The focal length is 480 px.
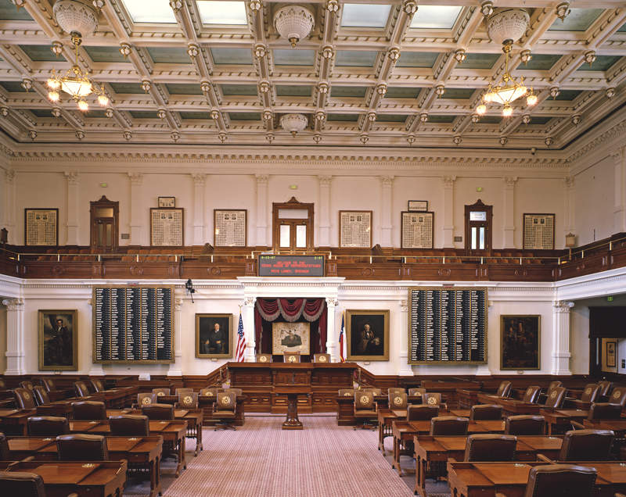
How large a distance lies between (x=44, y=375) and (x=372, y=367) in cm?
1018

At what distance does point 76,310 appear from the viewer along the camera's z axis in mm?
15086

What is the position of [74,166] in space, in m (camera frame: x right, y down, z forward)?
(-9.02, -3.13, 18.16)

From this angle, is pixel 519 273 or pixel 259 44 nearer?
pixel 259 44

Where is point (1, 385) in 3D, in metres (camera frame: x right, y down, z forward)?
(-7.68, 3.39, 11.84)

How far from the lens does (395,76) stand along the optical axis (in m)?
13.5

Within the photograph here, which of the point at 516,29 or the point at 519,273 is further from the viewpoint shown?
the point at 519,273

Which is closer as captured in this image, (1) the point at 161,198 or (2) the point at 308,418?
(2) the point at 308,418

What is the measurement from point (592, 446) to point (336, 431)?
18.6ft

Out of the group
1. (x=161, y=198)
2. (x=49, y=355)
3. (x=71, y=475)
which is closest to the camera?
(x=71, y=475)

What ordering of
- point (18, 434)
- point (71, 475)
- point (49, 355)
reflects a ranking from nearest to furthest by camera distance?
point (71, 475) → point (18, 434) → point (49, 355)

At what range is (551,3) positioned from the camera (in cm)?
990

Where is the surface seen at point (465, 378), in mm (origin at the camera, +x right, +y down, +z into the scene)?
(4766, 4080, 15016)

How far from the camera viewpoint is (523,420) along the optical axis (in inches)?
261

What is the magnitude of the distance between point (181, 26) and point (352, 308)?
9.35m

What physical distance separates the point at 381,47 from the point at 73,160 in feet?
41.4

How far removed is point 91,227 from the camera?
59.3 feet

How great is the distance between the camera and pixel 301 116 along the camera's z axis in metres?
16.1

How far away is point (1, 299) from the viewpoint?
49.2ft

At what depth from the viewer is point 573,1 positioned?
9773mm

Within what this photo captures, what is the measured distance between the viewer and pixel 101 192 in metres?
18.2

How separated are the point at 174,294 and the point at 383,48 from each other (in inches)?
373

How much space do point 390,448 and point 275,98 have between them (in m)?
11.3
